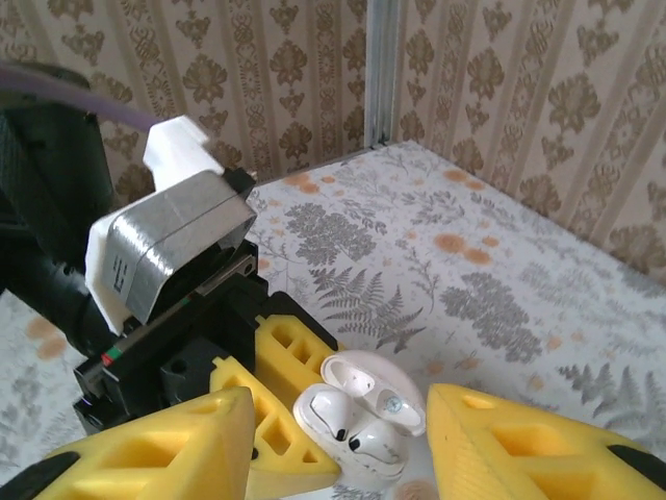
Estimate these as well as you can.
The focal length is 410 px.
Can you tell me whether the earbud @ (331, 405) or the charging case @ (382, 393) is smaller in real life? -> the earbud
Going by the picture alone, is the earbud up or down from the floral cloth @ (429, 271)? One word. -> down
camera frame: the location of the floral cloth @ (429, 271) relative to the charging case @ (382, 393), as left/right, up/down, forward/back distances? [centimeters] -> 9.7 cm right; 3.1 cm up; 34.3 cm forward
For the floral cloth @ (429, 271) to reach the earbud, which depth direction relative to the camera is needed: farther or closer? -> closer
